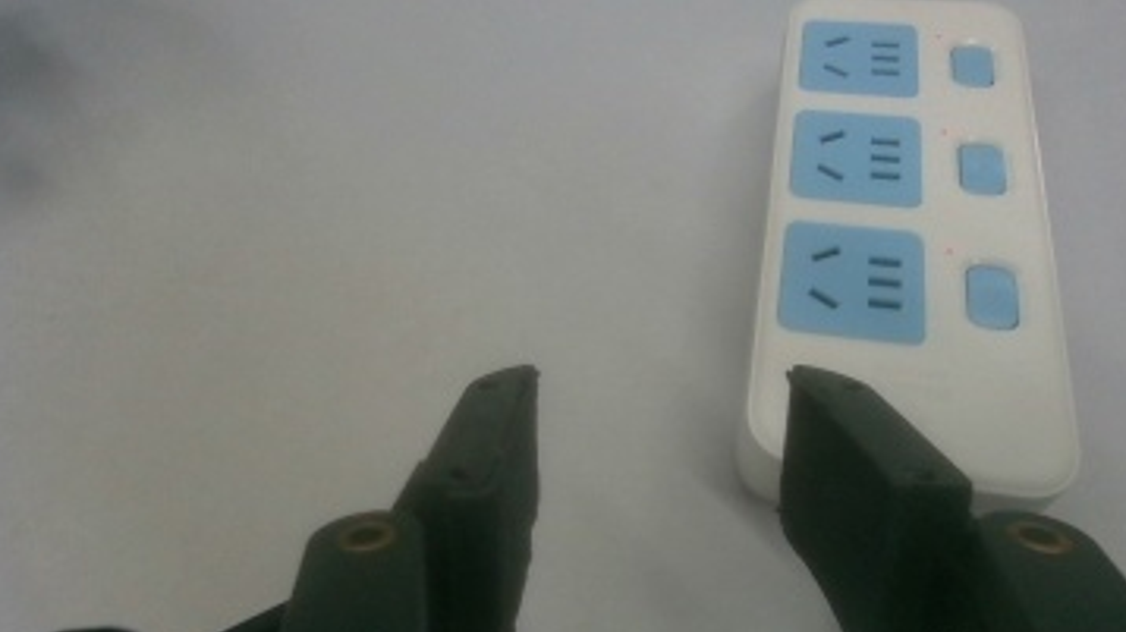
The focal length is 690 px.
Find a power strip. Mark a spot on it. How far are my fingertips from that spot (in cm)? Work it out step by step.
Where the fingertips would meet: at (656, 426), depth ≈ 11.2 cm
Power strip: at (907, 300), depth ≈ 16.3 cm
Forward = object depth - fingertip depth = 16.3 - 11.2 = 5.1 cm
Right of the fingertips ≈ 6.4 cm
Down from the fingertips ≈ -2.6 cm
Distance = √(forward² + right² + down²) = √(5.1² + 6.4² + (-2.6)²) = 8.6 cm
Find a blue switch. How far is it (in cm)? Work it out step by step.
Position in the image: (989, 281)
Edge pixels: (967, 297), (1017, 297)
Span in the image = 1017 - 967 = 50 px
True span ≈ 1.2 cm
Distance from the camera = focal length × true span / span in the image = 690 × 1.2 / 50 = 16.6 cm
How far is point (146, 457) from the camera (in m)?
0.19
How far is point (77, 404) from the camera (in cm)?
20.2
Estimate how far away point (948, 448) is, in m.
0.14
